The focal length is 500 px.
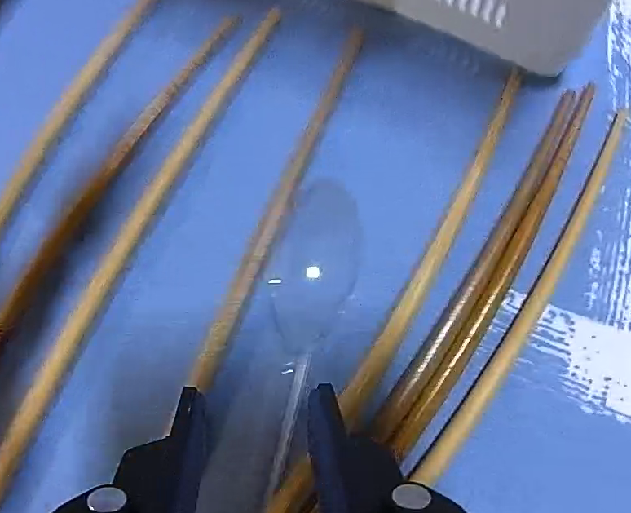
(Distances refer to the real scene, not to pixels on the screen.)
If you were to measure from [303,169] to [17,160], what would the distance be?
0.383ft

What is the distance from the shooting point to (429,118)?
16.5 cm

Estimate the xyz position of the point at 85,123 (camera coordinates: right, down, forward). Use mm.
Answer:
(-88, -53, 175)

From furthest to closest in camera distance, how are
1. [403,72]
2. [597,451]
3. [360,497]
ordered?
[403,72] > [597,451] > [360,497]

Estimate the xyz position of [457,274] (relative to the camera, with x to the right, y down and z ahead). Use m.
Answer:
(0.044, 0.005, 0.152)

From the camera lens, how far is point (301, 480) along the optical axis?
0.446ft

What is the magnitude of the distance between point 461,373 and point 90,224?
13.4 cm

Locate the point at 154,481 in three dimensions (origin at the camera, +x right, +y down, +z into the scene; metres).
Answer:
(-0.028, 0.041, 0.081)

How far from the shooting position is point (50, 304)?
0.159 m

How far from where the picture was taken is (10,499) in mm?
143

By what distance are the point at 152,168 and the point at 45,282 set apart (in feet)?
0.187

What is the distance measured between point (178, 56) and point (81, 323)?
0.349 ft

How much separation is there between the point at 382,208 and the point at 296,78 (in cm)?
5.7

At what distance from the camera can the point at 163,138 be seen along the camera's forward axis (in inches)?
6.72

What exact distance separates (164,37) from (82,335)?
120 mm

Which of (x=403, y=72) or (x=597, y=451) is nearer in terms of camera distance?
(x=597, y=451)

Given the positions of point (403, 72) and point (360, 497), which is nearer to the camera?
point (360, 497)

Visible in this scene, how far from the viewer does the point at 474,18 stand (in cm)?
15.3

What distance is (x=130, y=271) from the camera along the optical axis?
160mm

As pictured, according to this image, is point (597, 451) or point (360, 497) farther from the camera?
point (597, 451)

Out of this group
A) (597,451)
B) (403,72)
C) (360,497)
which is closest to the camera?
(360,497)

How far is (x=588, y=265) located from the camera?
149 mm

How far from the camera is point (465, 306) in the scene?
0.147m
